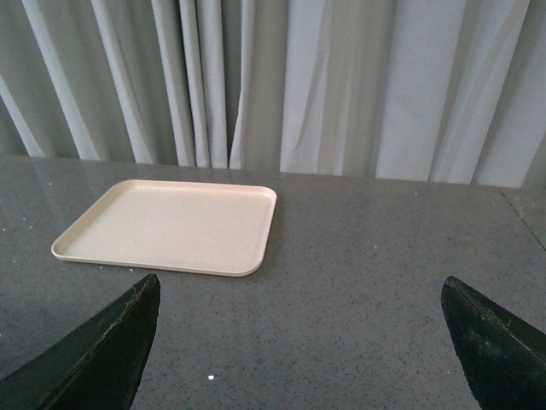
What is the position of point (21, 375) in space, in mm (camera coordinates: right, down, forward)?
(-46, 30, 61)

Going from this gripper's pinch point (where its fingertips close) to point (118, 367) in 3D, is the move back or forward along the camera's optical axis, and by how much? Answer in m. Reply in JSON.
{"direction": "back", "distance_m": 0.024}

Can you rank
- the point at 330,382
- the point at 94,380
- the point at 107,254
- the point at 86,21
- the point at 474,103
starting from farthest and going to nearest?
the point at 86,21 → the point at 474,103 → the point at 107,254 → the point at 330,382 → the point at 94,380

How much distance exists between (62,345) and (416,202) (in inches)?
24.23

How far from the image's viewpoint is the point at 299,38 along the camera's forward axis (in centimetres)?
53.5

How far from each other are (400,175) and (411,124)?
0.353 ft

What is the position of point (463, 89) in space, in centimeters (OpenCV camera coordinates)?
(30.8, -19.3, 54.4)

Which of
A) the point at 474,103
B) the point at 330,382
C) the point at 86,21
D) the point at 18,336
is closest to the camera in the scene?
the point at 330,382

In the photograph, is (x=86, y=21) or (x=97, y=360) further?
(x=86, y=21)

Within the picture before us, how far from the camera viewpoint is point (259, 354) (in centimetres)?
35.1

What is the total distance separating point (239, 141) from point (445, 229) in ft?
1.333

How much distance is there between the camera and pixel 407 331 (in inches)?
14.68

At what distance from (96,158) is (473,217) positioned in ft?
2.540

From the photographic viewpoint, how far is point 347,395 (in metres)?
0.314

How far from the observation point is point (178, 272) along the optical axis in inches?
17.99

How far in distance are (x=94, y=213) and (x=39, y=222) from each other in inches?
3.50

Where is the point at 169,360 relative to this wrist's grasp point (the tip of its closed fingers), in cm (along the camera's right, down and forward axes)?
(-11.4, 13.3, 24.5)

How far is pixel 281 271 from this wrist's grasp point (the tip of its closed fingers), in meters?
0.362

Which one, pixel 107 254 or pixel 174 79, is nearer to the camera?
pixel 107 254

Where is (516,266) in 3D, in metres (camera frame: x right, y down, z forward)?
(0.333, 0.078, 0.461)

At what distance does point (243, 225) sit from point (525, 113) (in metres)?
0.500

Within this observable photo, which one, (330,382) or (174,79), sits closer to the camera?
(330,382)

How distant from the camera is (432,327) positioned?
37.7 centimetres

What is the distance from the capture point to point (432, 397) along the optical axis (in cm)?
31.1

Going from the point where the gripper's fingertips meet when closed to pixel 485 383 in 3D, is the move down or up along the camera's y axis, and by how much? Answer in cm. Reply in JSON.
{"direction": "down", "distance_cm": 2.0}

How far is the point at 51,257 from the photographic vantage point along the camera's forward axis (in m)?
0.486

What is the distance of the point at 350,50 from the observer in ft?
1.803
